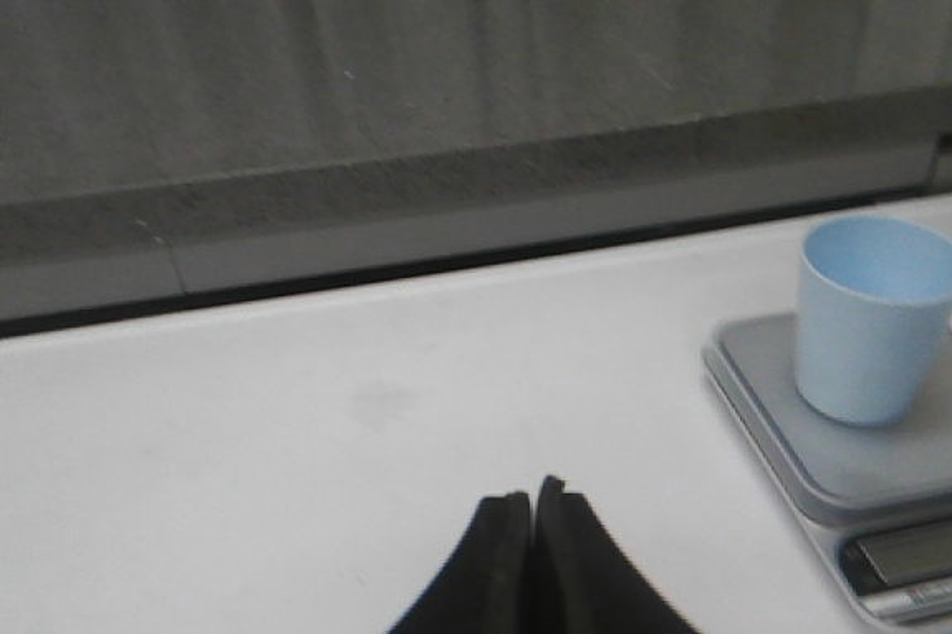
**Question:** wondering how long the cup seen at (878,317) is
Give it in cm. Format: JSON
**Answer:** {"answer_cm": 10.5}

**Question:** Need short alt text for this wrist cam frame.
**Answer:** Blue cup on a digital scale

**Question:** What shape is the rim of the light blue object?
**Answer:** Round

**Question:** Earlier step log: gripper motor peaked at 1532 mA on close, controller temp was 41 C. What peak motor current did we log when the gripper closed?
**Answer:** The gripper motor peaked at 1532 mA.

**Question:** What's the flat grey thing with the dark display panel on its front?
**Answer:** It's a digital weighing scale.

